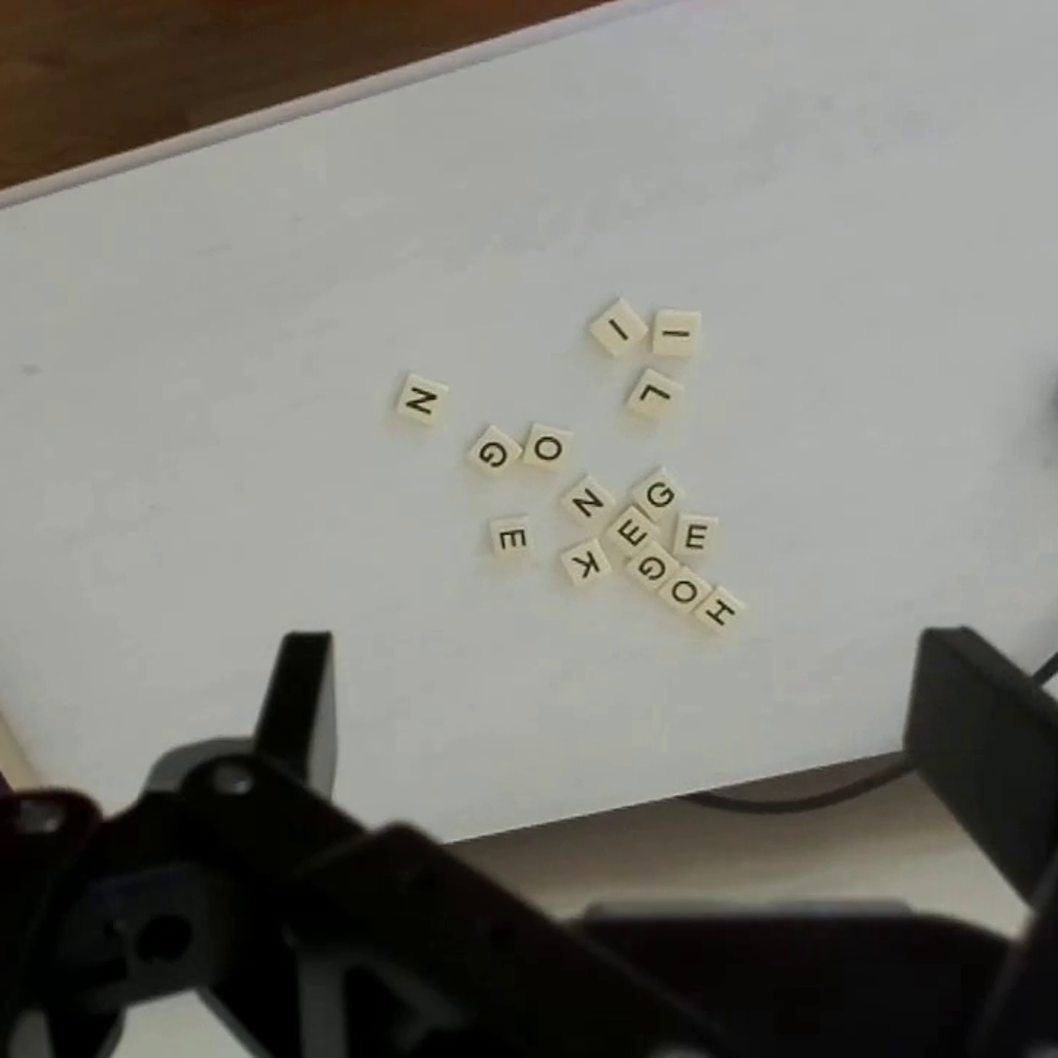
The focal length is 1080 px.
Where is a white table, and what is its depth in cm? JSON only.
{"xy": [185, 443], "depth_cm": 47.9}
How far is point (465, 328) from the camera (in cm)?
45.4
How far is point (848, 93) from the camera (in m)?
0.413
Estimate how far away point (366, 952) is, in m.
0.087
